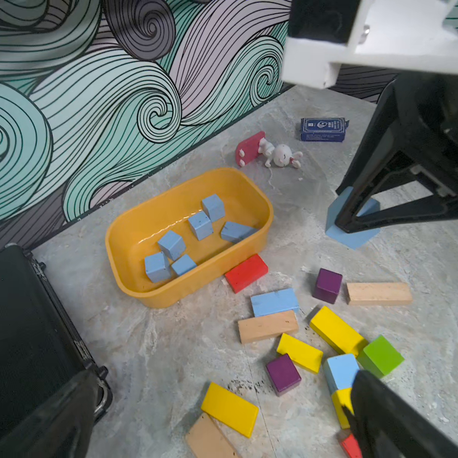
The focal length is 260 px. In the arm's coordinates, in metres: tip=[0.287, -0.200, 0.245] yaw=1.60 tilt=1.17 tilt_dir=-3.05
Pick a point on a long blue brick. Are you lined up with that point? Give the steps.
Long blue brick: at (274, 301)
Spot straight below the gripper: (256, 434)
Gap right in the picture: about 0.036 m
Gap up in the picture: about 0.136 m
Picture right, in the arm's axes = (cos(yaw), sin(yaw)) = (cos(1.60), sin(1.60)) = (-0.029, 1.000)
Picture up, in the arm's axes = (-sin(yaw), cos(yaw)) = (-1.000, -0.029)
Move = gap right * picture right + gap up * picture up = 0.036 * (-0.029, 1.000) + 0.136 * (-1.000, -0.029) = (-0.137, 0.032) m
Goal = tip + move = (0.287, -0.200) + (-0.137, 0.032) = (0.150, -0.168) m
Length of the move = sqrt((-0.137)^2 + 0.032^2) = 0.141 m
Lined up (within 0.02 m)? 0.141 >= 0.02, so no
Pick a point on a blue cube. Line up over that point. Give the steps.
Blue cube: at (341, 370)
Spot straight below the gripper: (256, 434)
Gap right in the picture: about 0.096 m
Gap up in the picture: about 0.049 m
Picture right, in the arm's axes = (cos(yaw), sin(yaw)) = (cos(1.60), sin(1.60)) = (-0.029, 1.000)
Picture up, in the arm's axes = (-sin(yaw), cos(yaw)) = (-1.000, -0.029)
Move = gap right * picture right + gap up * picture up = 0.096 * (-0.029, 1.000) + 0.049 * (-1.000, -0.029) = (-0.052, 0.095) m
Goal = tip + move = (0.287, -0.200) + (-0.052, 0.095) = (0.235, -0.105) m
Length of the move = sqrt((-0.052)^2 + 0.095^2) = 0.108 m
Lined up before moving (within 0.02 m)? 0.108 >= 0.02, so no
